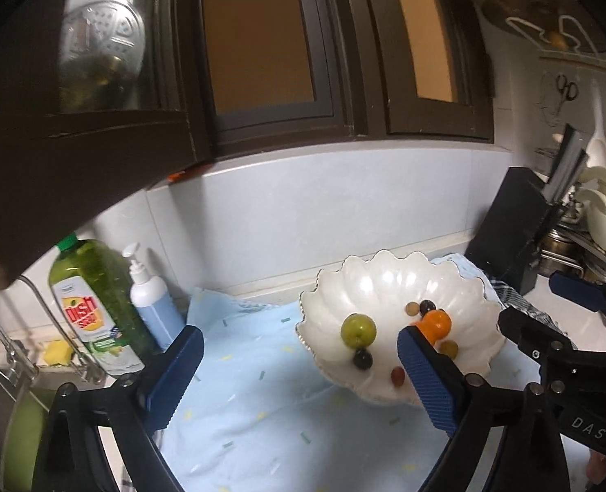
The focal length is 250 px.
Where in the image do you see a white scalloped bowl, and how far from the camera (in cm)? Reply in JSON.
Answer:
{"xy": [385, 282], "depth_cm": 40.7}

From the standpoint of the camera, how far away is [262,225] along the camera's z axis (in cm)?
37.1

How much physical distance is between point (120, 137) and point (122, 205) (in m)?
0.201

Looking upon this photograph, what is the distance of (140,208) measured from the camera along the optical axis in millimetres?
308

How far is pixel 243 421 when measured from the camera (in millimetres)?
238

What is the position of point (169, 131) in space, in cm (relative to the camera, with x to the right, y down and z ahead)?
(-14.1, -12.4, 22.2)

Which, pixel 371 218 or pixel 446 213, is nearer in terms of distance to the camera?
pixel 371 218

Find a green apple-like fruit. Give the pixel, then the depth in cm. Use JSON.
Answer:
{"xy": [357, 329], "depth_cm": 30.2}

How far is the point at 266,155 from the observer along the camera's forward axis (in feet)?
1.176

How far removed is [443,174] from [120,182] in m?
0.488

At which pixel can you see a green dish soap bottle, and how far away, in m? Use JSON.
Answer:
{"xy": [95, 299], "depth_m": 0.233}

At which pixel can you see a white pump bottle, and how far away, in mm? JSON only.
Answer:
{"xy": [152, 299], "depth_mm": 298}

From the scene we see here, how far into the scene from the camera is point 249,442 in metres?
0.212

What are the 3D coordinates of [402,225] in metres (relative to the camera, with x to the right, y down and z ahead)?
(0.182, -0.039, 0.434)

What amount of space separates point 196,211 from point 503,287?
54.7 cm

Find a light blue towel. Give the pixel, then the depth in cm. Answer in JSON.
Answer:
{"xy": [263, 389], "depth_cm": 28.1}

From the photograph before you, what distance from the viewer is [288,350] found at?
13.21 inches

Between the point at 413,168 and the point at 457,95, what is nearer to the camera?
the point at 413,168

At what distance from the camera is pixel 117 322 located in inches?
10.27

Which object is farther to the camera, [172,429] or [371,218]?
[371,218]

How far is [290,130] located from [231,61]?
0.623ft

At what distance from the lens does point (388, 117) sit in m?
0.408
